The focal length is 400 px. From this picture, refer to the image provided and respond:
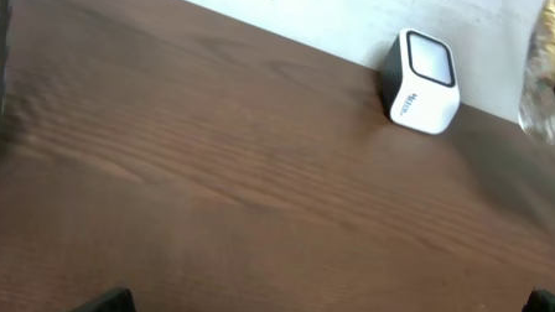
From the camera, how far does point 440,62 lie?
20.40 inches

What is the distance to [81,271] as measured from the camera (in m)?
0.244

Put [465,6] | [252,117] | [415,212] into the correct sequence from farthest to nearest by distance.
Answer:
[465,6] > [252,117] > [415,212]

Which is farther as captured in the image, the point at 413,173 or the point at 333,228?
the point at 413,173

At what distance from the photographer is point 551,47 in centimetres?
35.8

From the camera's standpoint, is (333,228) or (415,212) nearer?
(333,228)

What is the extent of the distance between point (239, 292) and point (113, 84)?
9.04 inches

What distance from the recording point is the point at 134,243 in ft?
0.882

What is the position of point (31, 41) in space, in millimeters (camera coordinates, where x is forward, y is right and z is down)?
(392, -219, -103)

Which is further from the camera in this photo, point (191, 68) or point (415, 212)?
point (191, 68)

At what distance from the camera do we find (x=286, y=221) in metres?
0.325

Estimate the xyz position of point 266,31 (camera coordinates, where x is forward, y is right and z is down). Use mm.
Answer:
(591, -13, -178)

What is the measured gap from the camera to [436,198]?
0.417 metres

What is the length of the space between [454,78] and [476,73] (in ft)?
0.475

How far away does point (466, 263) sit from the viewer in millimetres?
355

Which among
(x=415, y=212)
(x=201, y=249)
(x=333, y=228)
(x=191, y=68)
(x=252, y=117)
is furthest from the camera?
(x=191, y=68)

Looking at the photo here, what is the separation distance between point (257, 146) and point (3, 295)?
0.219m

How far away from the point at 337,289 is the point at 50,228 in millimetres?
191

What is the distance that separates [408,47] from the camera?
51.4 centimetres

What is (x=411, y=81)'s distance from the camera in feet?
1.580

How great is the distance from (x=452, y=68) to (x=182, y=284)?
444 mm

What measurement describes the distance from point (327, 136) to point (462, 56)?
319 millimetres

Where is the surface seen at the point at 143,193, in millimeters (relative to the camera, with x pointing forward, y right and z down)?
(301, -95, 28)
